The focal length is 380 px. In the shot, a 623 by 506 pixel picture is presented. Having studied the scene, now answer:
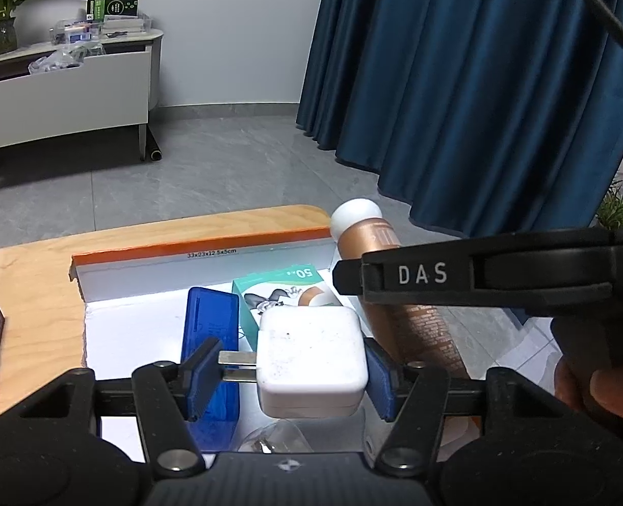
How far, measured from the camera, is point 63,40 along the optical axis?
90.6 cm

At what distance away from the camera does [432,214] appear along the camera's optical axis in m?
1.211

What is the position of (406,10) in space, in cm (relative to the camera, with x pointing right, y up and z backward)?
(33.8, 84.1, -110.4)

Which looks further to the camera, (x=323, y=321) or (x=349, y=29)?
(x=349, y=29)

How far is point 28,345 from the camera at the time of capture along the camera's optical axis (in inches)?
9.01

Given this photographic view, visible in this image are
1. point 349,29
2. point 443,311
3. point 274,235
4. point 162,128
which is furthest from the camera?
point 162,128

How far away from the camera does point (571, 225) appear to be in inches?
30.15

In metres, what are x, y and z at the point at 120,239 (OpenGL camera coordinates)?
(-0.188, 0.014, -0.344)

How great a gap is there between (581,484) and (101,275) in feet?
0.998

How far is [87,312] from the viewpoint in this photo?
10.46 inches

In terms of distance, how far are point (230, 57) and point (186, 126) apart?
365 millimetres

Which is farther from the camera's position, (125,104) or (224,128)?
(224,128)

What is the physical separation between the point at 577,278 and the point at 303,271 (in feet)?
0.798

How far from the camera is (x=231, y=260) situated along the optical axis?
0.308 m

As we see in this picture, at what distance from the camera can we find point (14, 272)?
278 mm

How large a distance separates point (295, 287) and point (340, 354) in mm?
158

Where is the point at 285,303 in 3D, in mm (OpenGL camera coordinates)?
(-19, -37, -275)

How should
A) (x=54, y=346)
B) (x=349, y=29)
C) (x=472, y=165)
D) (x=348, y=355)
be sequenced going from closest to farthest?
(x=348, y=355) < (x=54, y=346) < (x=472, y=165) < (x=349, y=29)

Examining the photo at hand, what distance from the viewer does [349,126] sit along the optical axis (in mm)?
1410

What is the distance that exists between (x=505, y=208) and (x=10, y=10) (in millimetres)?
1672

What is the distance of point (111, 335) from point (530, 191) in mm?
1036

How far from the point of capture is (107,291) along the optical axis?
10.78 inches

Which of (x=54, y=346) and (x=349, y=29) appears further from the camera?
(x=349, y=29)
